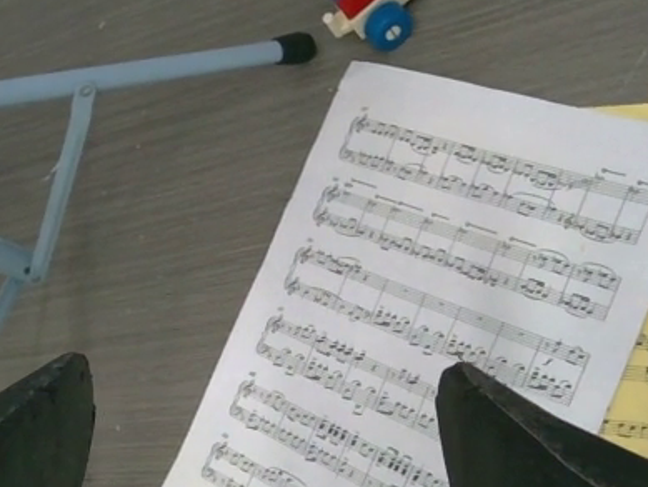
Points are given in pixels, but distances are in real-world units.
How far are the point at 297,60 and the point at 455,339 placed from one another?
8.20 inches

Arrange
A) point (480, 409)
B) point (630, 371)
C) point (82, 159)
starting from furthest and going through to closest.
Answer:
point (82, 159), point (630, 371), point (480, 409)

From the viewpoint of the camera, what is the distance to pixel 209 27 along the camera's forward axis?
523 millimetres

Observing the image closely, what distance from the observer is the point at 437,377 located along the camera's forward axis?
0.385 meters

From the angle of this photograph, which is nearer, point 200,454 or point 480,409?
point 480,409

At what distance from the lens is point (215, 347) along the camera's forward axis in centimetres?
44.8

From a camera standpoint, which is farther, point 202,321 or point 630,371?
point 202,321

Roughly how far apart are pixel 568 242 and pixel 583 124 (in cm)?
6.4

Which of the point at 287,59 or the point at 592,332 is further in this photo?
the point at 287,59

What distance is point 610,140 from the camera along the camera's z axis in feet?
1.256

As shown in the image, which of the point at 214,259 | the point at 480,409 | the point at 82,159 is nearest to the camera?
the point at 480,409

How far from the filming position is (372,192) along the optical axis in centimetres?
43.1

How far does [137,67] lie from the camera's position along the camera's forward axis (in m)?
0.398

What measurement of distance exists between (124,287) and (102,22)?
0.741 feet

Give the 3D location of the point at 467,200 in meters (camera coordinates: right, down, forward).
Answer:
(0.078, -0.023, 0.406)

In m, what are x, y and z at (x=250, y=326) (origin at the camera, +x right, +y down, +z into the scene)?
(-0.046, 0.051, 0.440)

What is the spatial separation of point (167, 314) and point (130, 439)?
0.085m

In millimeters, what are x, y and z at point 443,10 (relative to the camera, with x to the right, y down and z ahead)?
(71, -139, 445)

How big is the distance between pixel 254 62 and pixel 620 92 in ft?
0.687

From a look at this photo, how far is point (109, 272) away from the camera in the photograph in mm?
501

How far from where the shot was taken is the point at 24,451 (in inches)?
4.07

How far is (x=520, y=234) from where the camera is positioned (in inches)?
15.28

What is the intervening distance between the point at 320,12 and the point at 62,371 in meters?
0.400
